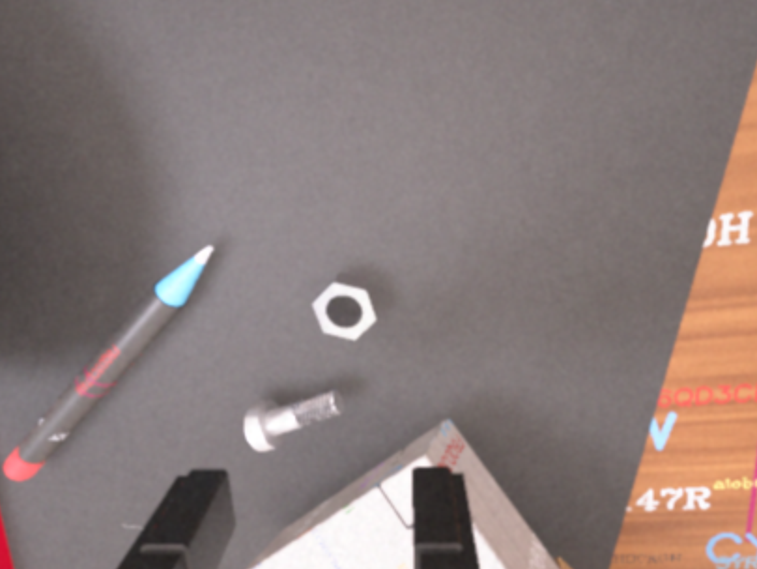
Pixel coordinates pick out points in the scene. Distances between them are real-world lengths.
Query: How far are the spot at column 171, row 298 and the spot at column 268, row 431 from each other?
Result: 0.051m.
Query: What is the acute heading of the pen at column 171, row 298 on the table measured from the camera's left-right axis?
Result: 46°.
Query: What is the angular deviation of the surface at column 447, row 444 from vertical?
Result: 1°.
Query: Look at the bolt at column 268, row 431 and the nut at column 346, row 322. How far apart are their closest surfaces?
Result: 0.021m.
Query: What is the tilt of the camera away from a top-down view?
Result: 25°.
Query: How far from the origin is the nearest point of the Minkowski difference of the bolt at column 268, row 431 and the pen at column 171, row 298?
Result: 0.036m.
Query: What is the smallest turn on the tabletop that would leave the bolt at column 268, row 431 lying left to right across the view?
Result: 25°.
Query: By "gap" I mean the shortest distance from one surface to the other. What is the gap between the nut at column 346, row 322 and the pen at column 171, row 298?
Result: 0.033m.
